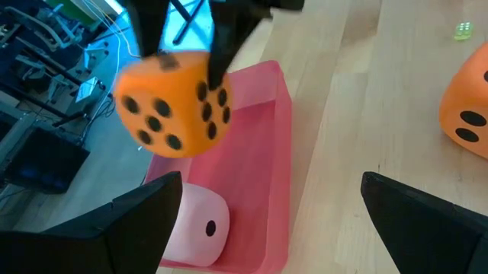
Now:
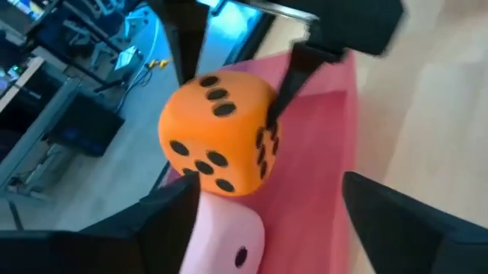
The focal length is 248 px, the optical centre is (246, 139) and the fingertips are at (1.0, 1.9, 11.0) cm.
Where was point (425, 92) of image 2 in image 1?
[333, 96]
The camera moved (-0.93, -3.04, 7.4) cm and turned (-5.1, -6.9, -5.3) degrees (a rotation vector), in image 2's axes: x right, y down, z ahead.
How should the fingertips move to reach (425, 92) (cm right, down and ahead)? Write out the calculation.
In image 1: (333, 96)
Lens distortion: small
Without the rotation = (333, 96) rotated by (5.1, 6.9, 5.3) degrees = (375, 80)
Disparity in x = 375 − 425 = -50 px
Pixels from centre = 375 − 246 = 129 px
Depth = (focal length × move right − pixels from centre × move ahead) ÷ disparity = (248 × (-0.93) − 129 × 7.4) ÷ (-50) = (-230.64 − 954.6) ÷ (-50) = -1185.24 ÷ (-50) = 23.7 cm
Right of the camera ≈ 17.4 cm
Down from the camera ≈ -4.6 cm
Offset = (right, down, depth) − fingertips = (17.4, -4.6, 23.7) − (1.0, 1.9, 11.0) = (16.4, -6.5, 12.7) cm
Is that point where the fingertips would close? no
